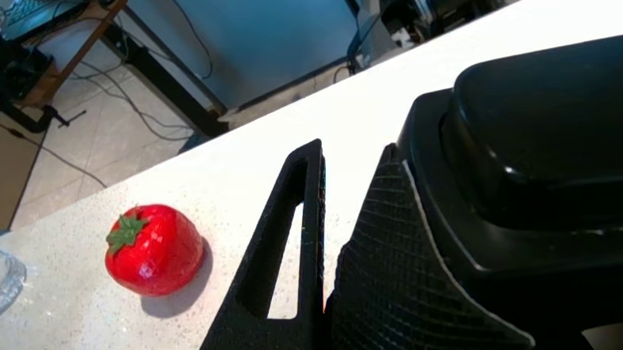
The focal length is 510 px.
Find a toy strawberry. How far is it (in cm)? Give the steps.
Location: (154, 249)
Edges: (113, 225), (195, 276)
Apparent span = sqrt((195 - 113)**2 + (276 - 225)**2) = 97 px
Real span ~ 8.0 cm
Depth = focal length * real span / apparent span = 510 * 8.0 / 97 = 42.1 cm
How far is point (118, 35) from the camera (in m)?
1.330
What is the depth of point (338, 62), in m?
1.842
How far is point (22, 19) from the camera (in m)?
1.200
